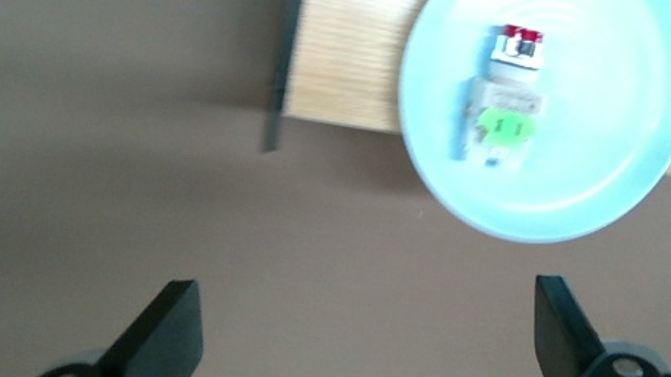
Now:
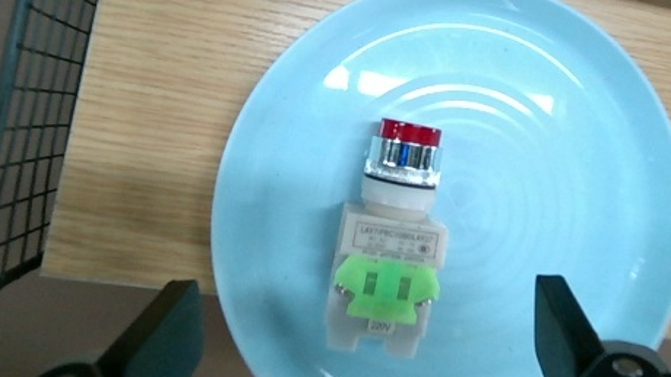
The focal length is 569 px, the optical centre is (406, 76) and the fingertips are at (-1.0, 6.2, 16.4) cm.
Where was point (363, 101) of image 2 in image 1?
[490, 11]
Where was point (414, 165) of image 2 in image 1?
[525, 55]
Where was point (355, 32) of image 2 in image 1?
out of view
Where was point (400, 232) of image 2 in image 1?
[519, 95]
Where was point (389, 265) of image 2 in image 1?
[511, 115]
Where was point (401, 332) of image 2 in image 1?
[512, 156]
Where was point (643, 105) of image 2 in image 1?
out of view
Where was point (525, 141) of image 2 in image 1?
[595, 42]
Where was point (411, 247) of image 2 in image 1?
[524, 105]
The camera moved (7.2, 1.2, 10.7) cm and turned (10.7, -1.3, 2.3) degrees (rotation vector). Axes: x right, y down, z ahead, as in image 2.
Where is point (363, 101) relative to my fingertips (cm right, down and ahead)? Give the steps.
In image 1: (490, 11)
Lens distortion: small
Corrected for the turn = (490, 11) rotated by (-10.7, 1.3, -2.3) degrees = (502, 114)
Disparity in x = 502 - 363 = 139 px
Pixels from centre = 502 - 406 = 96 px
Depth = (focal length * move right - pixels from centre * move ahead) / disparity = (569 * 7.2 - 96 * 10.7) / 139 = (4096.8 - 1027.2) / 139 = 3069.6 / 139 = 22.1 cm
Right of the camera = (x - centre x) * depth / focal length = (363 - 406) * 22.1 / 569 = -1.7 cm
Down from the camera = (y - centre y) * depth / focal length = (101 - 76) * 22.1 / 569 = 1.0 cm
From the fingertips = (right, down, depth) - fingertips = (-1.7, 1.0, 22.1) - (-1.0, 6.2, 16.4) = (-0.7, -5.2, 5.7) cm
If I closed now, would that point be between the fingertips? no
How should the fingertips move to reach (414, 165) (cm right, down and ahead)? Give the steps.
In image 1: (525, 55)
Lens distortion: small
Corrected for the turn = (525, 55) rotated by (-10.7, 1.3, -2.3) degrees = (541, 157)
Disparity in x = 541 - 414 = 127 px
Pixels from centre = 541 - 406 = 135 px
Depth = (focal length * move right - pixels from centre * move ahead) / disparity = (569 * 7.2 - 135 * 10.7) / 127 = (4096.8 - 1444.5) / 127 = 2652.3 / 127 = 20.9 cm
Right of the camera = (x - centre x) * depth / focal length = (414 - 406) * 20.9 / 569 = 0.3 cm
Down from the camera = (y - centre y) * depth / focal length = (165 - 76) * 20.9 / 569 = 3.3 cm
From the fingertips = (right, down, depth) - fingertips = (0.3, 3.3, 20.9) - (-1.0, 6.2, 16.4) = (1.3, -2.9, 4.5) cm
If I closed now, would that point be between the fingertips? no
